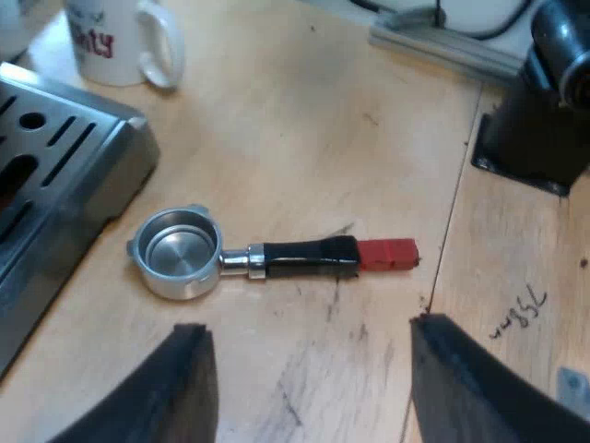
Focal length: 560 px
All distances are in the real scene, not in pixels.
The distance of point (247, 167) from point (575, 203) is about 11.9 inches.
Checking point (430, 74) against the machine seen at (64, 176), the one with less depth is the machine seen at (64, 176).
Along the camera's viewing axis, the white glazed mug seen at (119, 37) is 18.9 inches out.
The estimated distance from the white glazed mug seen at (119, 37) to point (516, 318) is 15.7 inches.
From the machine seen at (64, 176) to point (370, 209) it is 9.5 inches.
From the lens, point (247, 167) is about 19.1 inches away.
